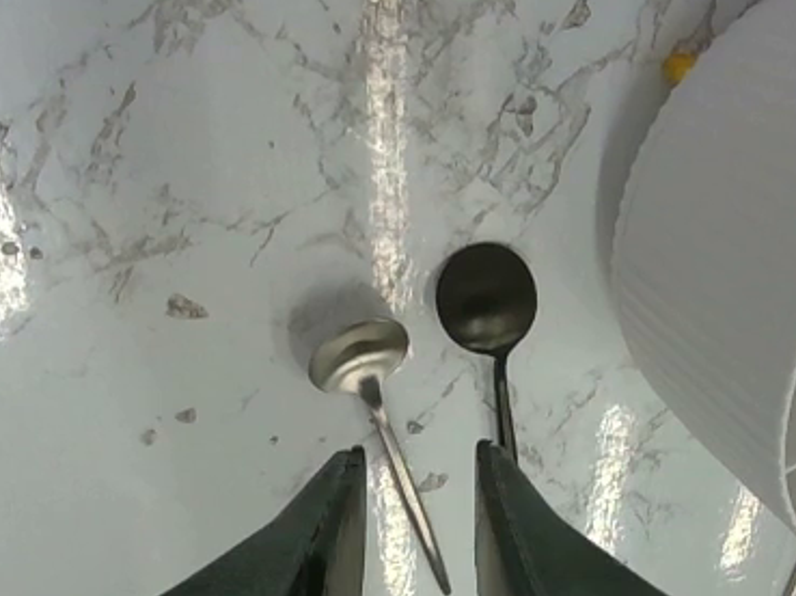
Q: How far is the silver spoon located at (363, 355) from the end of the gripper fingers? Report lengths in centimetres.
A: My estimate: 9.0 centimetres.
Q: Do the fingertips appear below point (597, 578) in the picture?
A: No.
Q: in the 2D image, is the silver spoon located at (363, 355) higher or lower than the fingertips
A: In the 2D image, the silver spoon located at (363, 355) appears higher than the fingertips.
